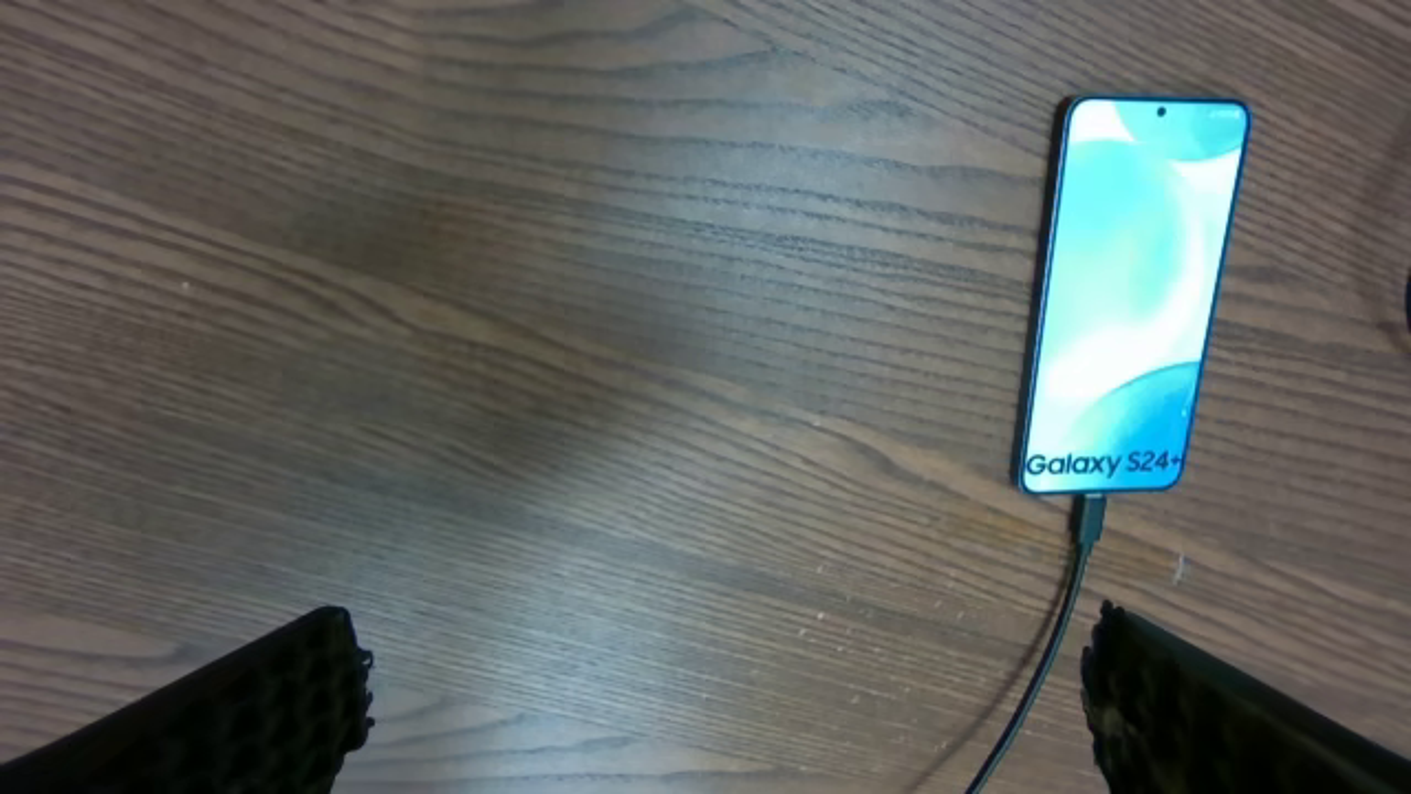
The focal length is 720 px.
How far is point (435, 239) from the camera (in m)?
0.252
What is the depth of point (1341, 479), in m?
0.329
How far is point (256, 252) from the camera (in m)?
0.246
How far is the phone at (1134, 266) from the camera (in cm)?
28.3
